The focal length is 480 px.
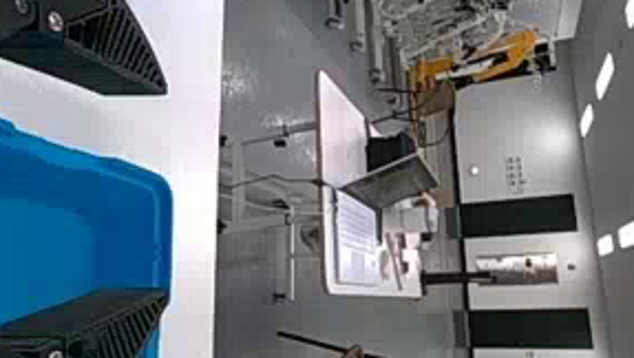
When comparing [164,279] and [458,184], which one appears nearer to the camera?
[164,279]

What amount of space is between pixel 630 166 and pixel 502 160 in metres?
2.050

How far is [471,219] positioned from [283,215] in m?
6.701

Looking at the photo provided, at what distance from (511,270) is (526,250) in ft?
1.264

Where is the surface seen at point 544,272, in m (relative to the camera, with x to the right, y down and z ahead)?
(3.440, 1.423, 7.122)

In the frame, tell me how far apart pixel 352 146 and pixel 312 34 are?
2.001m

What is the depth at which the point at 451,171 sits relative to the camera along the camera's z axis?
7676 mm

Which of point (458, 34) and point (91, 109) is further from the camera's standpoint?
point (458, 34)

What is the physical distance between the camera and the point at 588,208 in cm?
697.7

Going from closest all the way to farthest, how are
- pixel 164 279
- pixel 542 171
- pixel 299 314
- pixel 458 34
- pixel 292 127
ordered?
pixel 164 279, pixel 292 127, pixel 299 314, pixel 458 34, pixel 542 171

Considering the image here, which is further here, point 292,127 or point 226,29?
point 226,29

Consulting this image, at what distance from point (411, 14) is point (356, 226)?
4388 mm

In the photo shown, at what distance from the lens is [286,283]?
2436 mm

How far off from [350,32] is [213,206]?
12.036 feet

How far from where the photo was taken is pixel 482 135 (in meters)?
7.615

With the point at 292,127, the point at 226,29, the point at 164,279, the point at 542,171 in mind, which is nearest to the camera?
the point at 164,279

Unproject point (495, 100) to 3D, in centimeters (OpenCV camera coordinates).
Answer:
(285.2, -124.8, 759.1)

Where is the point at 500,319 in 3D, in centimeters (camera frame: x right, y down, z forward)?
(283.7, 217.5, 729.6)

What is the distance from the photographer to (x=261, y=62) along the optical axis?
252.8 centimetres

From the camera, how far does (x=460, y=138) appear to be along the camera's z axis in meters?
7.724

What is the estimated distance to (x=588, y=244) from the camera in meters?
6.962

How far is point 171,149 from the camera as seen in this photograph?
58.6cm

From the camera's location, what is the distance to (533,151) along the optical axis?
7336 millimetres
